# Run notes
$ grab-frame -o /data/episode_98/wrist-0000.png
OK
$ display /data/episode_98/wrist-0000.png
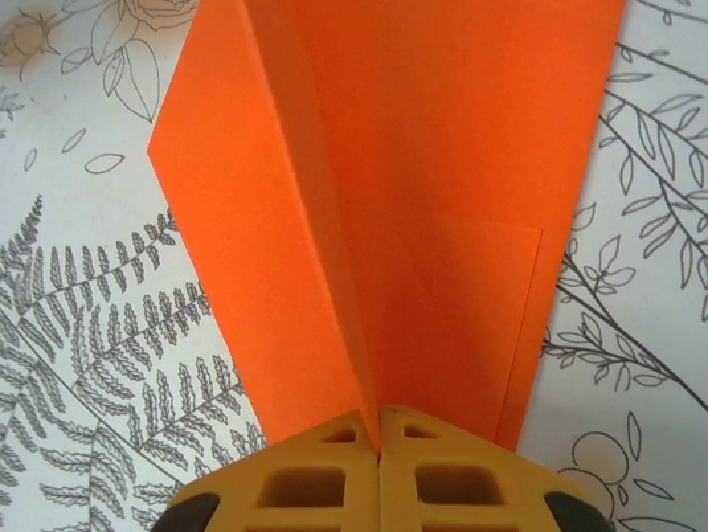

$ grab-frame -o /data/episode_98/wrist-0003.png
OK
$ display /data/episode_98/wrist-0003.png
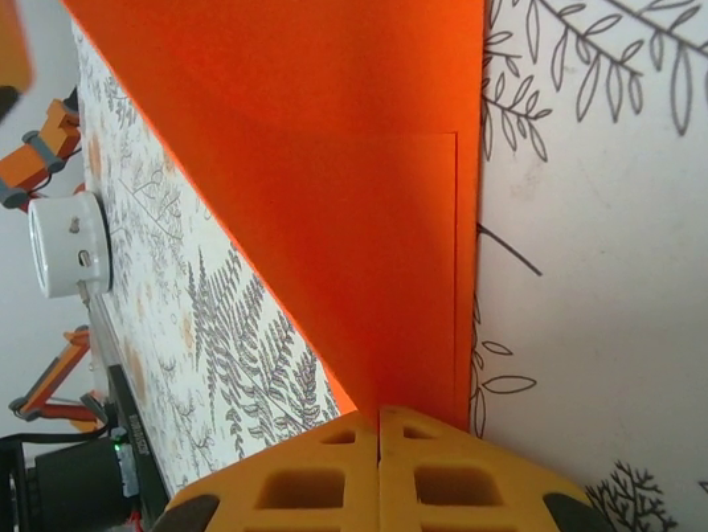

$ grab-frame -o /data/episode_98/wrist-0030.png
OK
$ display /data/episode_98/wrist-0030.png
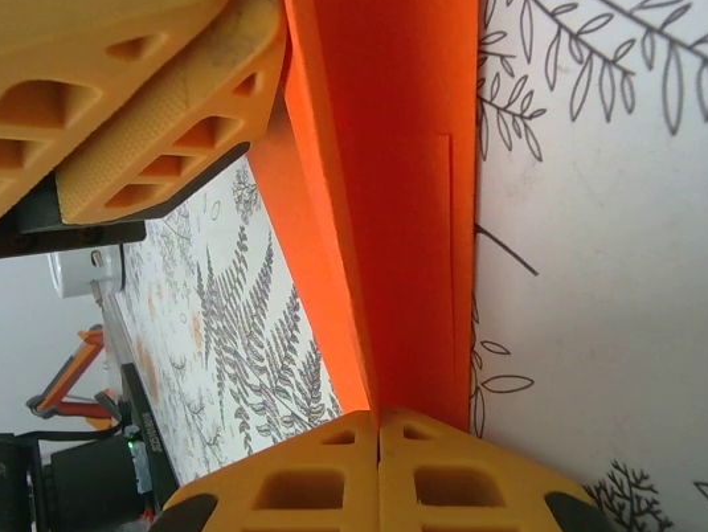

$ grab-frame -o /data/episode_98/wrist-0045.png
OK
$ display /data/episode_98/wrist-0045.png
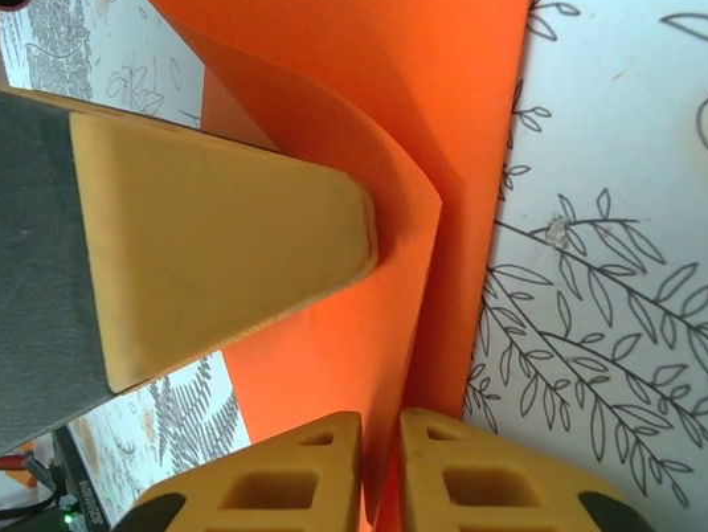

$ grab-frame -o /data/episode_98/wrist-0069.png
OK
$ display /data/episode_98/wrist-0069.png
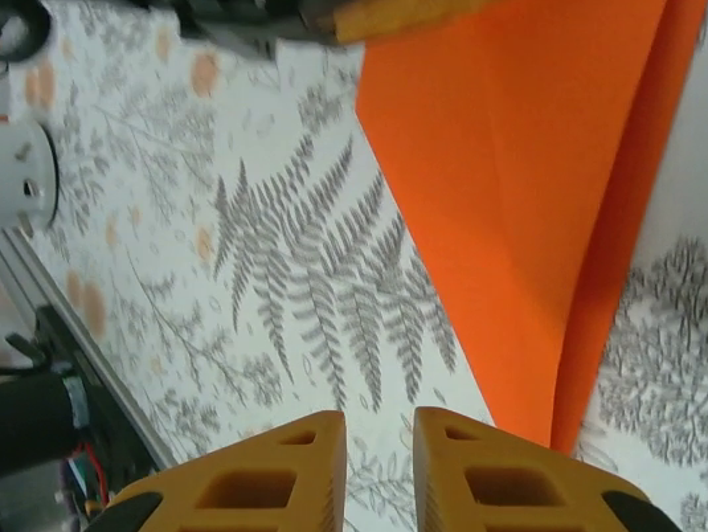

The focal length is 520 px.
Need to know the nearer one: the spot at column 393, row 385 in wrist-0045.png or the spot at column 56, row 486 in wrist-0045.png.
The spot at column 393, row 385 in wrist-0045.png.

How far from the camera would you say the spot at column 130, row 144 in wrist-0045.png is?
Approx. 6.3 cm.

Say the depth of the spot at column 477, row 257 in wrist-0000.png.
Approx. 9.5 cm.

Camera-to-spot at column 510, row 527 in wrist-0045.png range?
Approx. 6.0 cm.

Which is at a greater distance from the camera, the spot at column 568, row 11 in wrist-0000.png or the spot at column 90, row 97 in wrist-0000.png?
The spot at column 90, row 97 in wrist-0000.png.

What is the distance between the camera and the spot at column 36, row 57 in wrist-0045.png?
Approx. 31.8 cm.

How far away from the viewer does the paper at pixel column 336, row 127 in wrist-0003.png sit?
Approx. 7.8 cm.

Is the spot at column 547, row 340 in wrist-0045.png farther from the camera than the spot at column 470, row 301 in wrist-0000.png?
No.

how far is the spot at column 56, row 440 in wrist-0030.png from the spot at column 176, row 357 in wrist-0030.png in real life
Approx. 17.4 cm.

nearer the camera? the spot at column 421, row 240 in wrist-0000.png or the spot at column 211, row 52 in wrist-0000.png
The spot at column 421, row 240 in wrist-0000.png.

